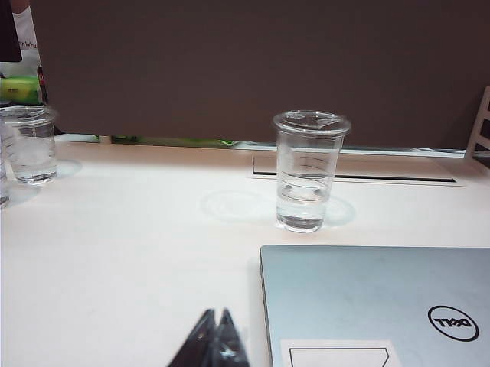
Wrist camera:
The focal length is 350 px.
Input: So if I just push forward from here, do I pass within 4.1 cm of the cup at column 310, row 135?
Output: No.
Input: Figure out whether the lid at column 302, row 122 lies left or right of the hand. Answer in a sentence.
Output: With respect to the fingers, the lid at column 302, row 122 is located on the right.
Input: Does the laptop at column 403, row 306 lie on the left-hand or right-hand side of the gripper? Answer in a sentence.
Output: To grasp the laptop at column 403, row 306, the jaws have to slide right.
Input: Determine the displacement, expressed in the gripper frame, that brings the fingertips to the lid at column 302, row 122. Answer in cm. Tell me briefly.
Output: Move 6.7 cm right, 5.8 cm down and 33.7 cm forward.
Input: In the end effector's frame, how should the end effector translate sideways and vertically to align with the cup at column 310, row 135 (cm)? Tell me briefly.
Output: The gripper should go 7.3 cm right and 6.3 cm down.
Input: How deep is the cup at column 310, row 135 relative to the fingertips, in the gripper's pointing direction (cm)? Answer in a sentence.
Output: The gripper's remaining advance to be level with the cup at column 310, row 135 is 30.6 cm.
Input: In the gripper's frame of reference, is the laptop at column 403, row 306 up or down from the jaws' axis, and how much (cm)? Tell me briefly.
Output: You'd move 17.2 cm down.
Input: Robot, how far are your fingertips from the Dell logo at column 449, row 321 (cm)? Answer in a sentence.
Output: The separation between the fingertips and the Dell logo at column 449, row 321 measures 28.9 cm.
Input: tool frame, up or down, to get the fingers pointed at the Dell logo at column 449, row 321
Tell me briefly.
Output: Shift down.
